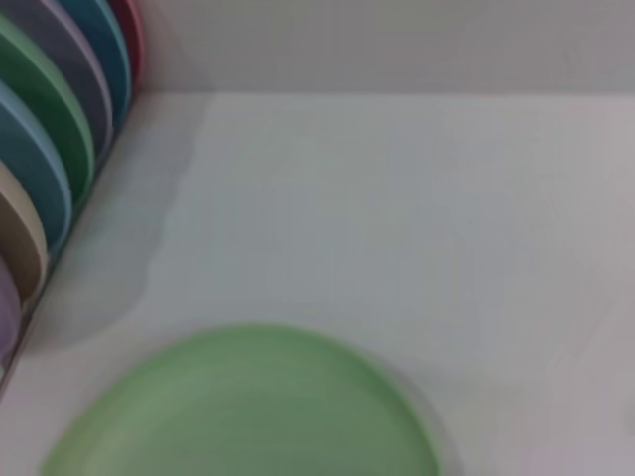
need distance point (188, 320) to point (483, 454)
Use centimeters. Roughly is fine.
18 cm
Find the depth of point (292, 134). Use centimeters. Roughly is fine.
44 cm
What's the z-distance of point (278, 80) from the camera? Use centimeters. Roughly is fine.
46 cm
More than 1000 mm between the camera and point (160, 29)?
No
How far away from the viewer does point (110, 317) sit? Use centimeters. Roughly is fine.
38 cm
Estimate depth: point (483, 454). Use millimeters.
299 mm
